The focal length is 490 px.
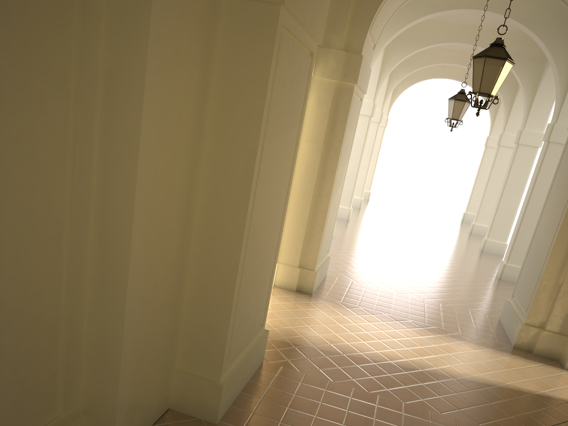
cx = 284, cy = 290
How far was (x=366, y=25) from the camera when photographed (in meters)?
7.46

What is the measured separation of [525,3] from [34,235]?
12.6 metres

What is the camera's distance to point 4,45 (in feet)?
7.61

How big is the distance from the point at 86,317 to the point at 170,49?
1.91 m

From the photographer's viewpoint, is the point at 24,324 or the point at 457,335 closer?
the point at 24,324

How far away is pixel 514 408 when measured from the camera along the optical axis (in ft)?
19.8

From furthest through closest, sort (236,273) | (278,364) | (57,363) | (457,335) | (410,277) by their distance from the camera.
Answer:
(410,277) → (457,335) → (278,364) → (236,273) → (57,363)

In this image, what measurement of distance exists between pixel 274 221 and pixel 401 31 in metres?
9.70

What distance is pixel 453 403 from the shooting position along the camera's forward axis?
588 cm

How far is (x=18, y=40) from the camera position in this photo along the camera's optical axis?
239 centimetres

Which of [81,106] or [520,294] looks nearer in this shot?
[81,106]

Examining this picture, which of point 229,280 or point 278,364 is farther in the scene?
point 278,364

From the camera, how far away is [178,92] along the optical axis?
3.34 m

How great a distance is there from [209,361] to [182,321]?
17.6 inches

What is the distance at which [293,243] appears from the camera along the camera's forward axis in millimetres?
8576

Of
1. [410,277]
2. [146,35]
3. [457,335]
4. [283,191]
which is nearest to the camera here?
[146,35]

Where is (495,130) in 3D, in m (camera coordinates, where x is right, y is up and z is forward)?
(9.63, 7.32, 22.16)

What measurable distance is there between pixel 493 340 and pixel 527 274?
1400 millimetres

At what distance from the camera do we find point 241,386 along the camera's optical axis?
204 inches

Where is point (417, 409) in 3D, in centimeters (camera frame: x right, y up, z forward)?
(154, -136, 559)

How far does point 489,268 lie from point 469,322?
5.79 m

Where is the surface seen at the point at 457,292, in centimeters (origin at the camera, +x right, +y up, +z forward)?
(388, -3, 1084)

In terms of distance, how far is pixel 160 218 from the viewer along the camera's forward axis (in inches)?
140
